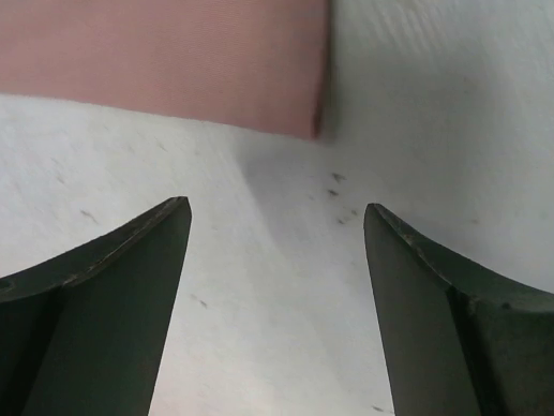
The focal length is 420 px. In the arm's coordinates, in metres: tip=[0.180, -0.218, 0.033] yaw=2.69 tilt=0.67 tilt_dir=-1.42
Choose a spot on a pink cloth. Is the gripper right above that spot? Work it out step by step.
Pink cloth: at (182, 9)
Where the gripper would land: (302, 187)
Gap right in the image ~ -0.053 m
Gap up in the image ~ 0.068 m
Image right, in the arm's axes = (cos(yaw), sin(yaw)) = (cos(2.69), sin(2.69)) = (-0.900, 0.436)
Image up, in the arm's axes = (-sin(yaw), cos(yaw)) = (-0.436, -0.900)
Move = gap right * image right + gap up * image up = -0.053 * (-0.900, 0.436) + 0.068 * (-0.436, -0.900) = (0.018, -0.084) m
Target = tip + move = (0.180, -0.218) + (0.018, -0.084) = (0.198, -0.302) m
Distance to move = sqrt(0.018**2 + (-0.084)**2) = 0.086 m
Lined up (within 0.02 m)? 0.086 >= 0.02, so no
